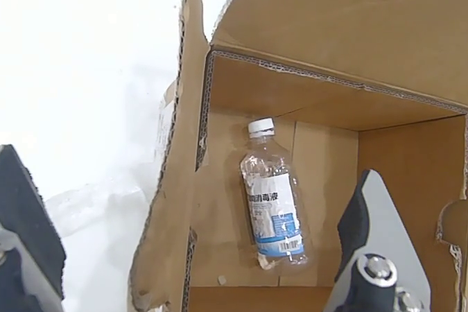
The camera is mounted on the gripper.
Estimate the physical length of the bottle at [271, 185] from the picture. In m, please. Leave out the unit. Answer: 0.175
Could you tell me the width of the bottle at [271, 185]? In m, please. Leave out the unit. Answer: 0.058
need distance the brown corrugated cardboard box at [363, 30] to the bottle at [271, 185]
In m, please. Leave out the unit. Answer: 0.195
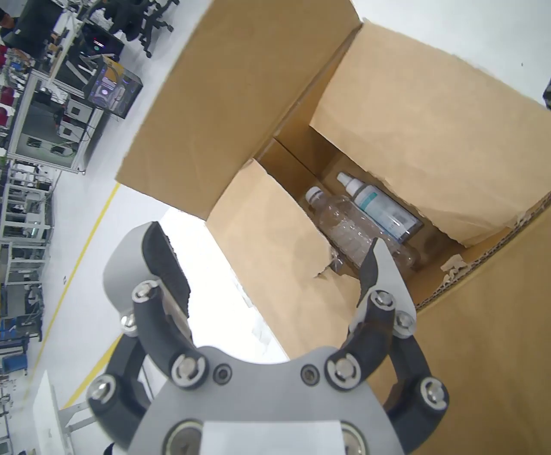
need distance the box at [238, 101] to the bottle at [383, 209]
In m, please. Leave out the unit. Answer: 0.246
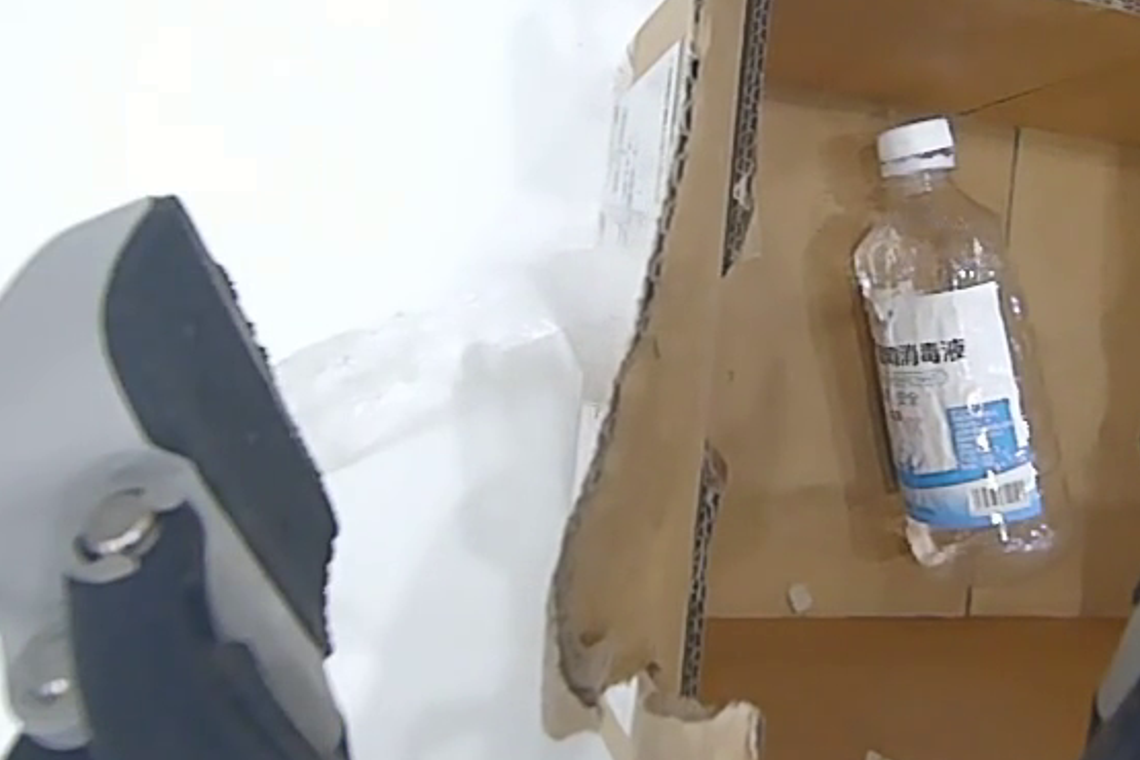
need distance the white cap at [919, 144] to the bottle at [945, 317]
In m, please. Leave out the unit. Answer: 0.072
